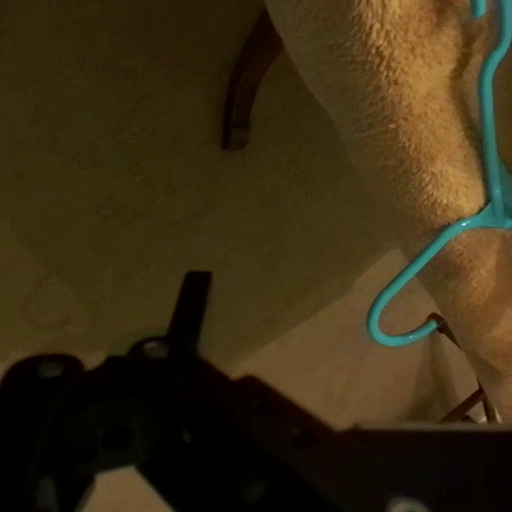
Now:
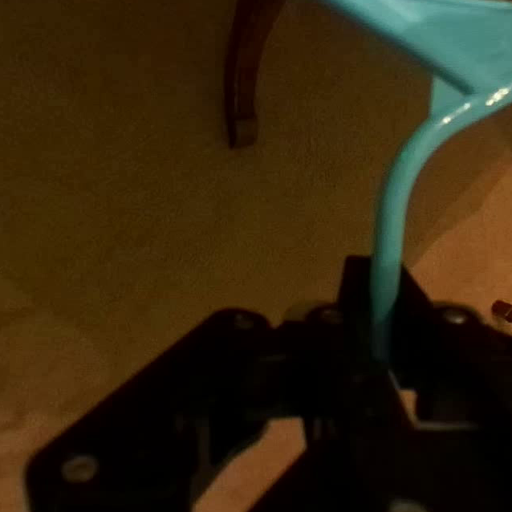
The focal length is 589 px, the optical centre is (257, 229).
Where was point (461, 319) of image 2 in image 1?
on the gripper
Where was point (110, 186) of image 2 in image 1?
[115, 167]
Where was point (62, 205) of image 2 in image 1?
[72, 178]
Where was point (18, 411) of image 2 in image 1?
[4, 345]
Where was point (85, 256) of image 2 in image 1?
[84, 223]
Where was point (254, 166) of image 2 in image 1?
[241, 168]
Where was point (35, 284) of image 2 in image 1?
[38, 240]
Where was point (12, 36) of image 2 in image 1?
[53, 30]
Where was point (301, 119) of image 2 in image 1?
[288, 133]
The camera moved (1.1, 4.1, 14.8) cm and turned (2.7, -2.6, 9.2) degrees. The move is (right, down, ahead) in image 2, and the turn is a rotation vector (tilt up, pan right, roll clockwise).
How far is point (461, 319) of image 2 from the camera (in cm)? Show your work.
Same point in image 1: it moves with the camera, so can't triangulate
Depth by eye ≈ 12.9 cm
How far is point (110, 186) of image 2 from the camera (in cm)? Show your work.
Same point in image 1: (115, 167)
Lens distortion: small
With the camera's turn undone = (115, 167) rotated by (-2.7, 2.6, -9.2) degrees = (138, 216)
Shift in y = 216 − 186 = 30 px
Pixels from centre = 216 − 229 = -13 px
Depth = (focal length × move down − pixels from centre × move ahead) ÷ shift = (589 × 4.1 − (-13) × 14.8) ÷ 30 = (2414.9 − (-192.4)) ÷ 30 = 2607.3 ÷ 30 = 86.9 cm
